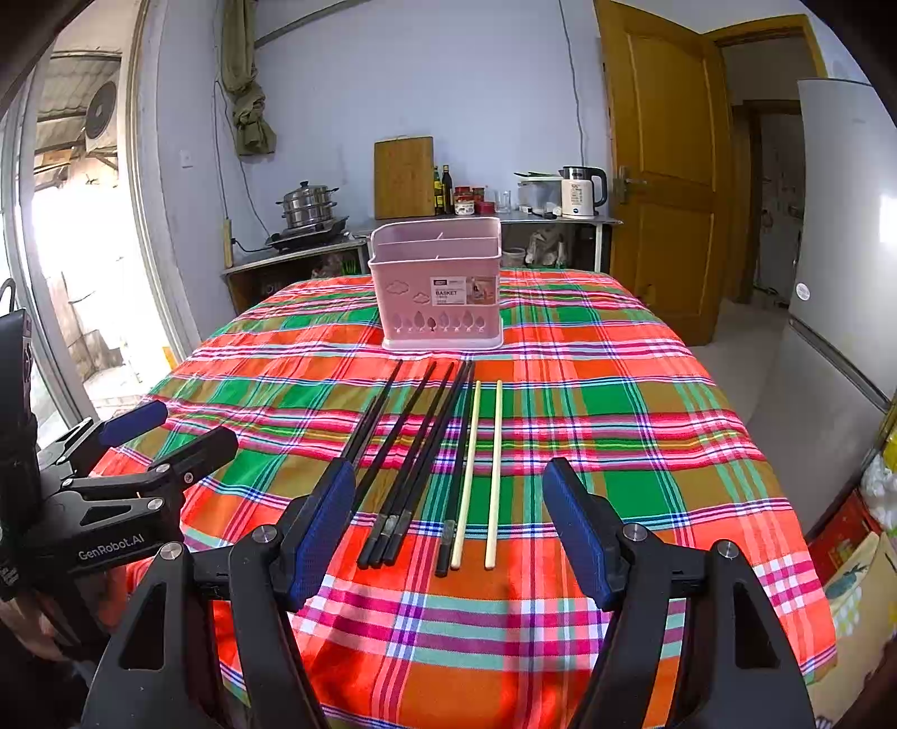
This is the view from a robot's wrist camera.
the pink basket breadth:
14 centimeters
